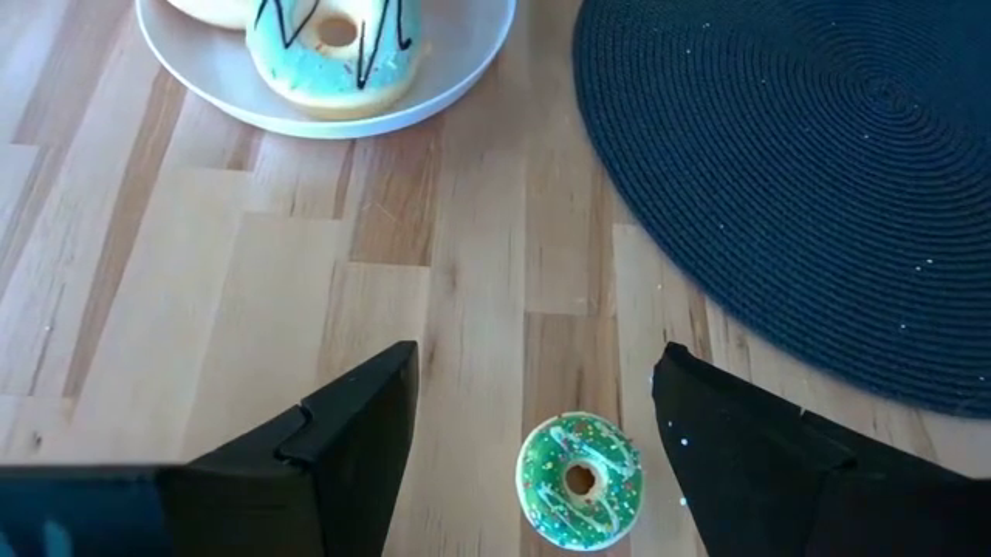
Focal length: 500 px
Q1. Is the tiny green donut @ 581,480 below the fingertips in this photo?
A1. Yep.

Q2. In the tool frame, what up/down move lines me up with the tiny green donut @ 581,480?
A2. It's 84 mm down.

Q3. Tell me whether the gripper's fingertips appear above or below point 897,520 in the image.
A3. The gripper's fingertips appear above point 897,520 in the image.

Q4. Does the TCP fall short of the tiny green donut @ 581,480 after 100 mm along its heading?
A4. nope

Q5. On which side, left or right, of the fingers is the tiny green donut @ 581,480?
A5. Pretty sure it's right.

